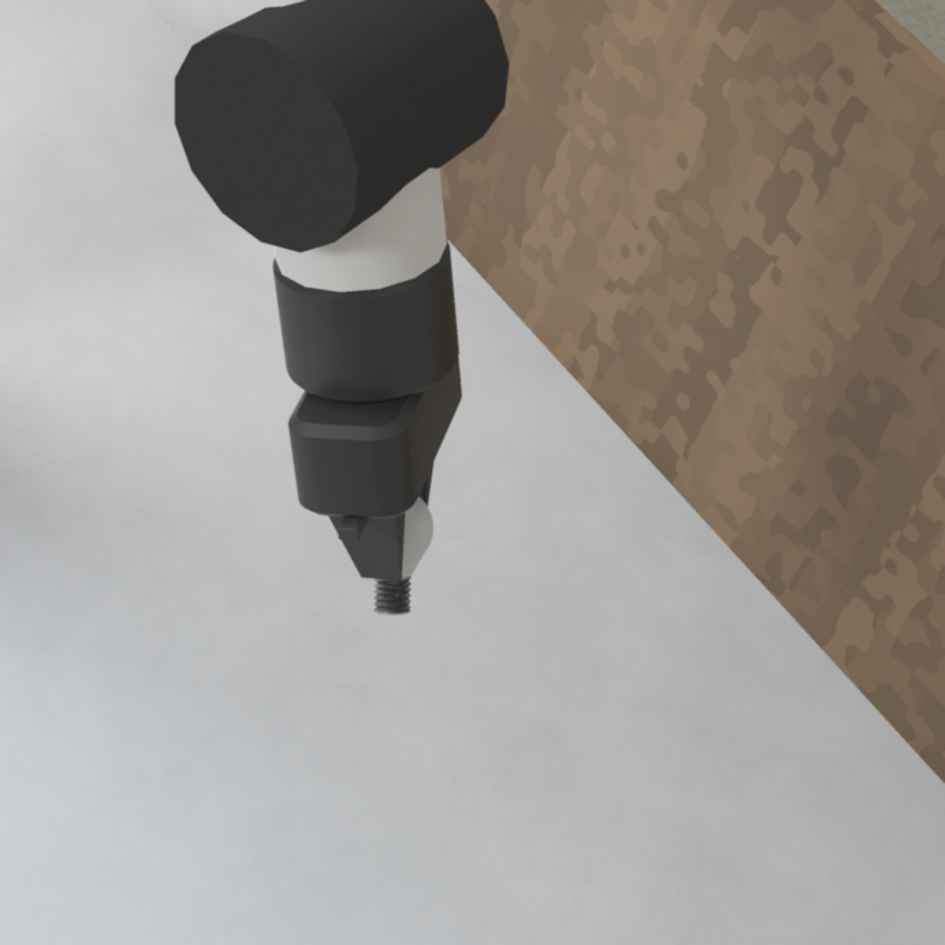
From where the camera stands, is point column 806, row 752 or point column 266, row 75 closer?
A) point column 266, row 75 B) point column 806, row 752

A) point column 266, row 75

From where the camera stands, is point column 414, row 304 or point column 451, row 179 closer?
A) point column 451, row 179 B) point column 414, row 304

B) point column 414, row 304

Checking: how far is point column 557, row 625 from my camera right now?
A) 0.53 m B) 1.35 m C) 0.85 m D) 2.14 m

B) 1.35 m

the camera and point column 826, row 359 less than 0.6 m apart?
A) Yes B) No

B) No

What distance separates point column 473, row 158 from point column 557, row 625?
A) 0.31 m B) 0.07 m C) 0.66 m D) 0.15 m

A) 0.31 m

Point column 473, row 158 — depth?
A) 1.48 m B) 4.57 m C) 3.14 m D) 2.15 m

A) 1.48 m

